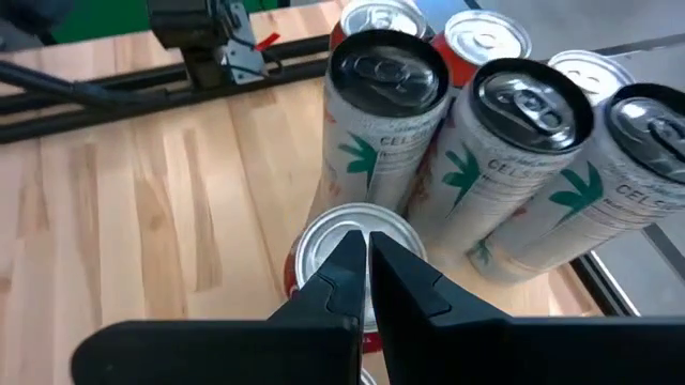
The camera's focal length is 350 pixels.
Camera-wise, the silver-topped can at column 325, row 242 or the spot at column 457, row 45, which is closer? Looks like the silver-topped can at column 325, row 242.
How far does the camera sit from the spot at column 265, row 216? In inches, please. About 17.4 in from the camera.
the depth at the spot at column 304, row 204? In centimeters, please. 45.2 cm, roughly.
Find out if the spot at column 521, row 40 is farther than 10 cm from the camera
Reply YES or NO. YES.
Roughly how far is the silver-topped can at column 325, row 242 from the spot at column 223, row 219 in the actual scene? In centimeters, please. Just about 32.0 cm.
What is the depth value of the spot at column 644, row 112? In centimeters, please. 15.0 cm.
